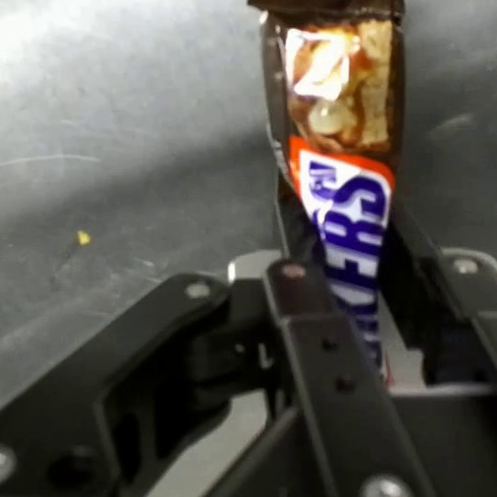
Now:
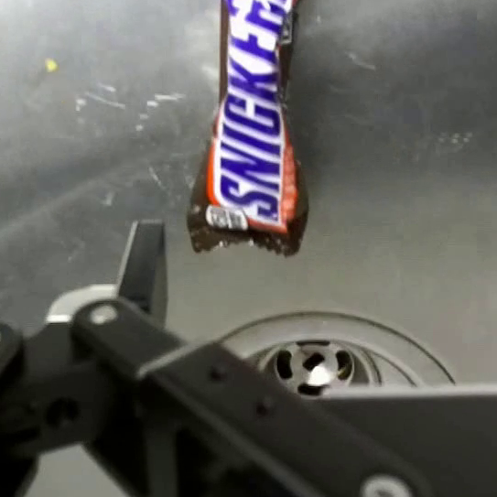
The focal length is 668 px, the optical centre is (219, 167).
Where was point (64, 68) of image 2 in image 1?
[97, 241]
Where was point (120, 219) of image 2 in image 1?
hidden
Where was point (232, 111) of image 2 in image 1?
hidden
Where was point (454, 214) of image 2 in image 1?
out of view
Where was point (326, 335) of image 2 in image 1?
out of view
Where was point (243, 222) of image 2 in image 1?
hidden
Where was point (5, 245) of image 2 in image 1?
hidden
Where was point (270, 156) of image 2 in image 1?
hidden
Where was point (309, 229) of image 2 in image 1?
hidden
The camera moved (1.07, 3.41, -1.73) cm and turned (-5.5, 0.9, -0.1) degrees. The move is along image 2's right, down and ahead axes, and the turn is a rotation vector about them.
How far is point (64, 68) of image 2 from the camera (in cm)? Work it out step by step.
In image 1: (97, 241)
Lens distortion: small
Without the rotation = (97, 241) rotated by (5.5, -0.9, 0.1) degrees = (87, 176)
Parallax in y = 176 - 68 = 108 px
Pixels from centre = 176 - 167 = 9 px
Depth = (focal length * move down - pixels from centre * move ahead) / parallax = (668 * 3.41 - 9 * (-1.73)) / 108 = (2277.88 - (-15.57)) / 108 = 2293.45 / 108 = 21.2 cm
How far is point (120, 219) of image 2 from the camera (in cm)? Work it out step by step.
In image 1: hidden, so can't triangulate
Estimated depth ~ 22.9 cm
